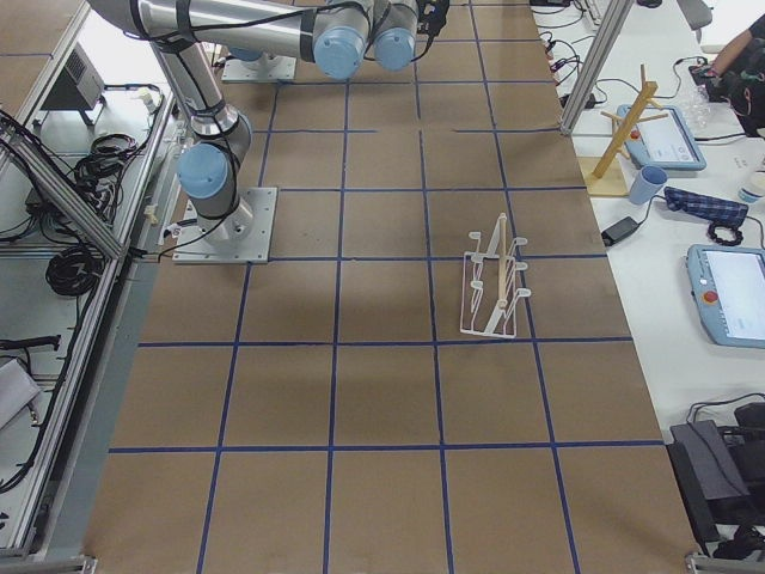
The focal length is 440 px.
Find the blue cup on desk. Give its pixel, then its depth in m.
(649, 179), 1.303 m
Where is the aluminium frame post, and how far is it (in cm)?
(612, 24), 110.2 cm
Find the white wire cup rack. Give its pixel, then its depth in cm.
(489, 282), 113.8 cm
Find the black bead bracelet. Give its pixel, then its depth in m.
(711, 229), 1.307 m
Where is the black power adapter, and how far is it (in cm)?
(623, 227), 129.3 cm
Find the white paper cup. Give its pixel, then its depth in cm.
(752, 188), 130.8 cm
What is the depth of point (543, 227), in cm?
122.4
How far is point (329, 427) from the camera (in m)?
0.968
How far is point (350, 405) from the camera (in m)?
0.992
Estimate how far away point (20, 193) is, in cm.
213.6
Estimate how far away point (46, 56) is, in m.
1.570
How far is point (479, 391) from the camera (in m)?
1.002
